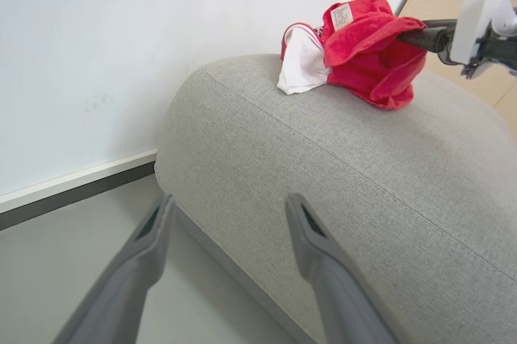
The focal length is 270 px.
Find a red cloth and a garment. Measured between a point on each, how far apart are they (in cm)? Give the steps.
Red cloth: pixel (376, 64), depth ≈ 34.8 cm
Garment: pixel (305, 72), depth ≈ 37.5 cm
Difference across the image ≈ 8.6 cm
Depth difference = 37.5 - 34.8 = 2.7 cm
Distance = √(difference across the image² + depth difference²) = √(8.6² + 2.7²) = 9.0 cm
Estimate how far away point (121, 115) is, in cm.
52.0
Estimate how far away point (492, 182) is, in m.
0.305
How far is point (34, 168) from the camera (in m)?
0.452
